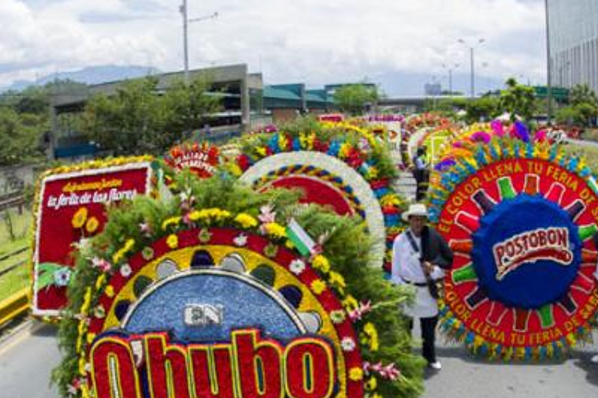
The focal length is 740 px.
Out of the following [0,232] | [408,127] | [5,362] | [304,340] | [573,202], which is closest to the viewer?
[304,340]

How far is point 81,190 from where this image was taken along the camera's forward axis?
1081 cm

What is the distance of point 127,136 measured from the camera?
32.3m

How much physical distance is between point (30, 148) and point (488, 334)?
50910 millimetres

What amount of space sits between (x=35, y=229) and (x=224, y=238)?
6809 millimetres

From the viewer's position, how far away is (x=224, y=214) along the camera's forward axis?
4855 millimetres

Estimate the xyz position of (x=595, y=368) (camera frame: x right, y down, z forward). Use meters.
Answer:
(3.37, 1.93, 7.99)

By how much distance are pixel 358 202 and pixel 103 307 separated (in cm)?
483

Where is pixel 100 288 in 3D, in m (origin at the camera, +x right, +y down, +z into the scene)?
(-1.32, 0.61, 5.12)

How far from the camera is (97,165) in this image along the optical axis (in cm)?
1113

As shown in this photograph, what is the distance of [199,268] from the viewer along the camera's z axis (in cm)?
490

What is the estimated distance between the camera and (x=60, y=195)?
427 inches

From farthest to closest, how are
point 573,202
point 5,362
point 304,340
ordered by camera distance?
point 5,362, point 573,202, point 304,340

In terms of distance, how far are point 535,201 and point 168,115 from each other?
26.4m

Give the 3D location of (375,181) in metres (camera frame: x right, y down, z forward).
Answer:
(1.03, -0.22, 9.80)

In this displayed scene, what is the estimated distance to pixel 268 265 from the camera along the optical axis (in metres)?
4.81

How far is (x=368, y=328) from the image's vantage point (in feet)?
15.6

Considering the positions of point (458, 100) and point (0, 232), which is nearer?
point (0, 232)

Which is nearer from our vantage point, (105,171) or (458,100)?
(105,171)

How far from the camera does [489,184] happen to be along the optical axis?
808cm

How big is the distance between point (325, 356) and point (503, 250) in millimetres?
3809

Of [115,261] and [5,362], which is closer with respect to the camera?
[115,261]

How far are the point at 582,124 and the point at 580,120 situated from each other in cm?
130
